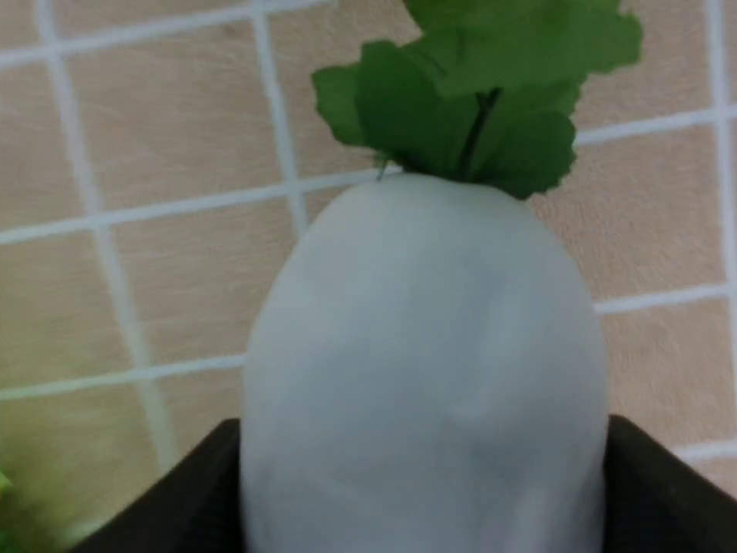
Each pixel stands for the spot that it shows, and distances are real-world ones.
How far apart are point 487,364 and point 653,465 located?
0.028m

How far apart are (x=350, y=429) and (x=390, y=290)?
18mm

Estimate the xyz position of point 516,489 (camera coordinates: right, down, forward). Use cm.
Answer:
(1.8, 2.6, 8.4)

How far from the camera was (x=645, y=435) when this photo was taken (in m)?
0.103

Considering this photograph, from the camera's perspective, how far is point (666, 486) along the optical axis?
0.086 metres

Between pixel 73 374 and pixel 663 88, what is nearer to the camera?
pixel 663 88

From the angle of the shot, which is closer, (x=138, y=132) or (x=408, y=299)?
(x=408, y=299)

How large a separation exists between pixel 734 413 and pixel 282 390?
107mm

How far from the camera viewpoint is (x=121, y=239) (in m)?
0.157

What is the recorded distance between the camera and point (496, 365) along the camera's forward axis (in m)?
0.086

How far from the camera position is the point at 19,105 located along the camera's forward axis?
6.07 inches

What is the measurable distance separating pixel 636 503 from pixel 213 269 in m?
0.100

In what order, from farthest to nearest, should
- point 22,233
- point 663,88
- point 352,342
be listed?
point 22,233 → point 663,88 → point 352,342

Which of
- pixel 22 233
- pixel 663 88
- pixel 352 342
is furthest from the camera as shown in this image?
pixel 22 233

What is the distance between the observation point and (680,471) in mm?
92

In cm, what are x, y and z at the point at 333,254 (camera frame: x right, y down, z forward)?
(-0.5, -0.3, 9.6)

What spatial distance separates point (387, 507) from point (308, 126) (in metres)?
0.089

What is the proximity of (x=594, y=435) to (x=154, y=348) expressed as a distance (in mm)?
104

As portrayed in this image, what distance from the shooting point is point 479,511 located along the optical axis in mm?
82

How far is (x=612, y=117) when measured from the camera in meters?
0.139

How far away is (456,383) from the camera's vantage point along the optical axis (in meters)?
0.085

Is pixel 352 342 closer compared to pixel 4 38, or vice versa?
pixel 352 342

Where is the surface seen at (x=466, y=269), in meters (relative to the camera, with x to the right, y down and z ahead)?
(0.013, -0.001, 0.091)
